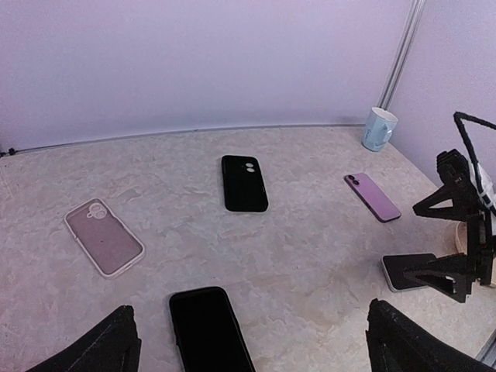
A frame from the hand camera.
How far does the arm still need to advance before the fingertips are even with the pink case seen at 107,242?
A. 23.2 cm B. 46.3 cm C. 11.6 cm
A.
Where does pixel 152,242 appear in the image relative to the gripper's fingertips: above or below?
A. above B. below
A.
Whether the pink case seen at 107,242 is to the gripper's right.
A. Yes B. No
B.
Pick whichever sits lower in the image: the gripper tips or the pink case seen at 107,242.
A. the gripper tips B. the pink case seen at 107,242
A.
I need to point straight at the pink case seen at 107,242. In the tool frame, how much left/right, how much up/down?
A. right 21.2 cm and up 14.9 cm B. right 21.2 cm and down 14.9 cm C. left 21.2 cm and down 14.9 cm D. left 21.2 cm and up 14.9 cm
C.
